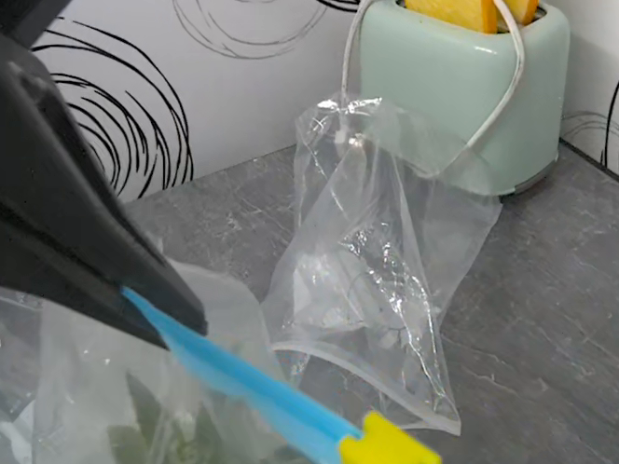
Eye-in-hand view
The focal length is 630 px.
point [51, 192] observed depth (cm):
12.9
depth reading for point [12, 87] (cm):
12.3
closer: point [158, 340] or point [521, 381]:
point [158, 340]
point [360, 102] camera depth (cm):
61.1
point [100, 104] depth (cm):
76.1
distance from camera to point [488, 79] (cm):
56.7
